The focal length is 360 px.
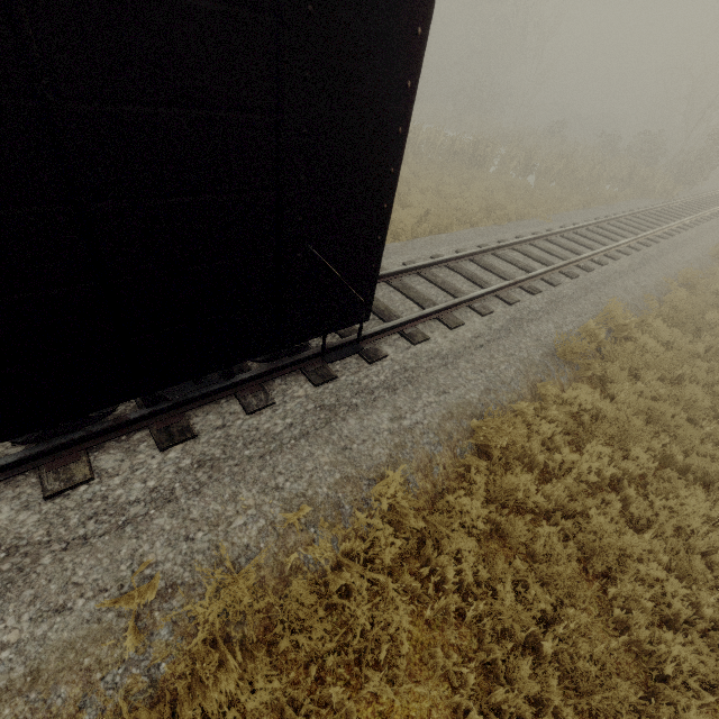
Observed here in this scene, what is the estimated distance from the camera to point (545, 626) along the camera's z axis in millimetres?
3934

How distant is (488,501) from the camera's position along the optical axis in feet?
16.4

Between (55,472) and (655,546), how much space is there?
6941 millimetres

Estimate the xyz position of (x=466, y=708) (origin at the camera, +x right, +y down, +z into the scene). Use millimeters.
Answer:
(980, 3186, 3283)

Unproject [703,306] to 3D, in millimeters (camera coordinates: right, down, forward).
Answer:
(9631, -1492, 10055)

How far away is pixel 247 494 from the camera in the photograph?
401cm

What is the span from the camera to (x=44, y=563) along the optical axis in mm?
3236

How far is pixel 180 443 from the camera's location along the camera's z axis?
13.7ft

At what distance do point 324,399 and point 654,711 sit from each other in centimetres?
457

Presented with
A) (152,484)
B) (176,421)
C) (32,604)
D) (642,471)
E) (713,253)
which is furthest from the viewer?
(713,253)

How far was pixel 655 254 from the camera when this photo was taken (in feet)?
42.3

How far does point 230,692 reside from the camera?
2.93 meters

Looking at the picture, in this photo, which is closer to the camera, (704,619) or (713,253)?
(704,619)

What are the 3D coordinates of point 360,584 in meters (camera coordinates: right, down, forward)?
(0.01, 2.33, 3.72)

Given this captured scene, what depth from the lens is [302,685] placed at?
3279 mm

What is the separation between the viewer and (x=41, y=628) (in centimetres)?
290

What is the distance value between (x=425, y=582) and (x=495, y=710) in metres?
1.16

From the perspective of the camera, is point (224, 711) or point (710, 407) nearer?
point (224, 711)

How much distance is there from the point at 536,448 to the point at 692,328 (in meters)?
7.71

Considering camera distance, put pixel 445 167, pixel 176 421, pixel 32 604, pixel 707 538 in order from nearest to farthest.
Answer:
1. pixel 32 604
2. pixel 176 421
3. pixel 707 538
4. pixel 445 167

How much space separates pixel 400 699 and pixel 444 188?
16523mm

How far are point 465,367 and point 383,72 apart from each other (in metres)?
4.58

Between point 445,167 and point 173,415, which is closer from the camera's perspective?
point 173,415
